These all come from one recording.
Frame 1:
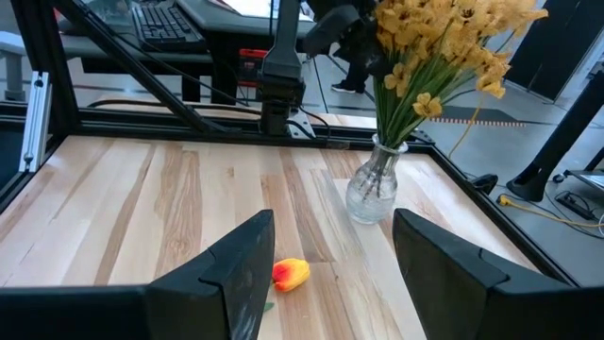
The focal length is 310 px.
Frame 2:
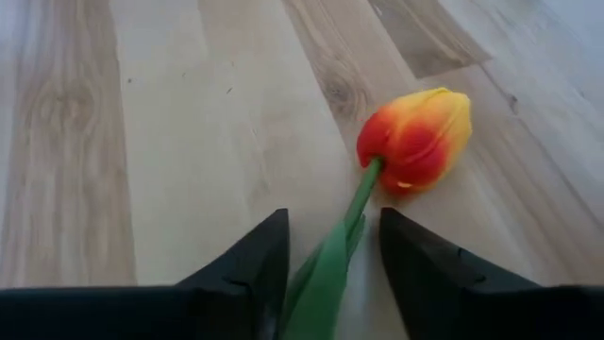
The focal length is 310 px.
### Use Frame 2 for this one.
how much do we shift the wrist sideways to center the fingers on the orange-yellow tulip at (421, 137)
That's 2.4cm right.

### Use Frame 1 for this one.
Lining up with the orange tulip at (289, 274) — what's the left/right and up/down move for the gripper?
Needs 3.0cm left and 17.7cm down to point at the orange tulip at (289, 274).

